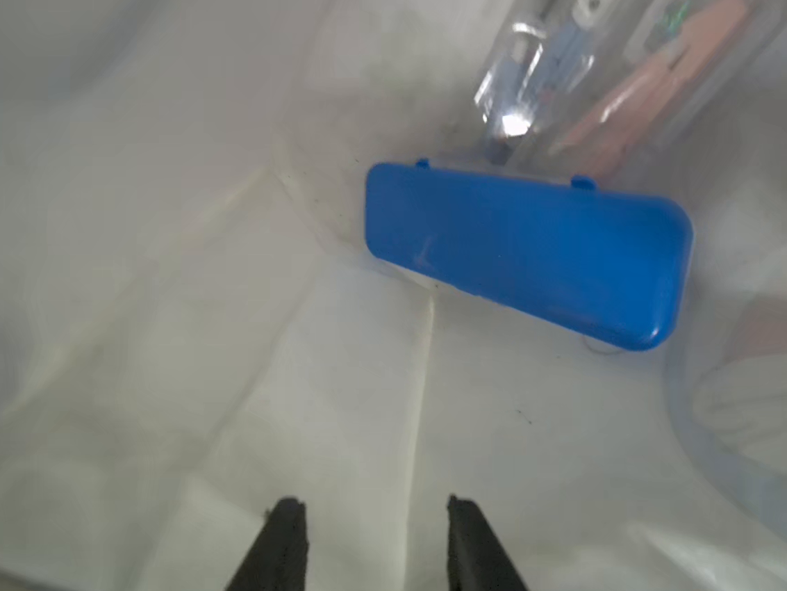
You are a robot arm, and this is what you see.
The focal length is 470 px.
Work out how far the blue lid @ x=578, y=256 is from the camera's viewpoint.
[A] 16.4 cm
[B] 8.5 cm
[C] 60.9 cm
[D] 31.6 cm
A

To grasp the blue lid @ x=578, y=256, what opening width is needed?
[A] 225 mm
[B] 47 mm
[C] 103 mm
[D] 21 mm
B

